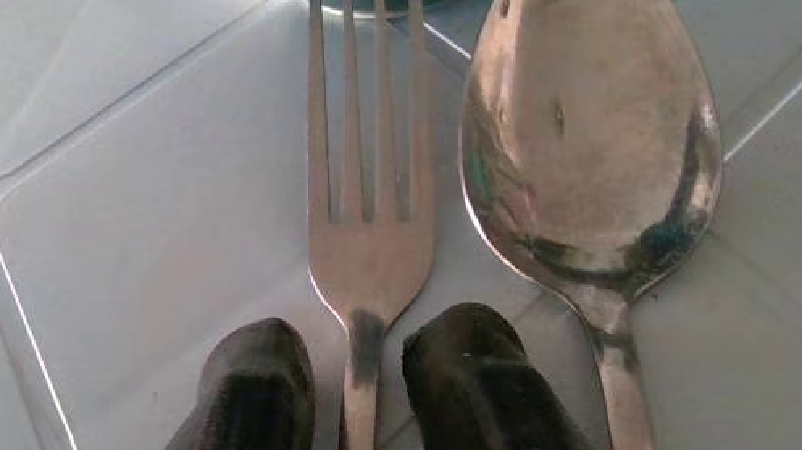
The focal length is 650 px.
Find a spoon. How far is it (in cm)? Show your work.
Pixel: (593, 123)
Endpoints: (473, 222), (687, 250)
Size in pixels = √((687 − 473)² + (250 − 222)²) = 216 px
Real size ≈ 3.4 cm
Distance from the camera = focal length × real size ÷ size in pixels = 650 × 3.4 ÷ 216 = 10.2 cm
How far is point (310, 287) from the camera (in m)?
0.116
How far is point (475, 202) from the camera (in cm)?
11.4
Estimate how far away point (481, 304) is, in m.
0.098
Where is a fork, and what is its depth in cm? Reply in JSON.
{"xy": [371, 263], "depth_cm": 11.4}
